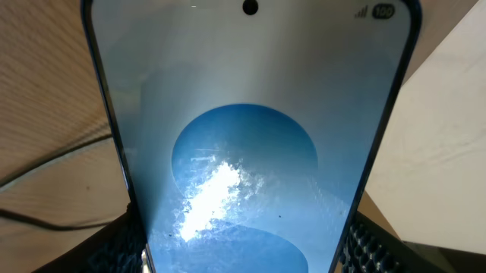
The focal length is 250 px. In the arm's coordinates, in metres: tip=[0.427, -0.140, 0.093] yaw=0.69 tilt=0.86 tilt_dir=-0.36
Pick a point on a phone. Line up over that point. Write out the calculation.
Phone: at (250, 83)
Spot straight below the gripper: (242, 224)
Offset right in the image ≈ 0.017 m
Offset up in the image ≈ 0.048 m
Image right, in the arm's axes = (cos(yaw), sin(yaw)) = (cos(0.69), sin(0.69)) = (0.771, 0.637)
Image up, in the arm's axes = (-sin(yaw), cos(yaw)) = (-0.637, 0.771)
Move = offset right × image right + offset up × image up = 0.017 × (0.771, 0.637) + 0.048 × (-0.637, 0.771) = (-0.017, 0.048) m
New position = tip + move = (0.427, -0.140) + (-0.017, 0.048) = (0.410, -0.092) m
Length of the move = √((-0.017)² + 0.048²) = 0.051 m
Lined up to begin with (within 0.02 m)? 0.051 ≥ 0.02, so no
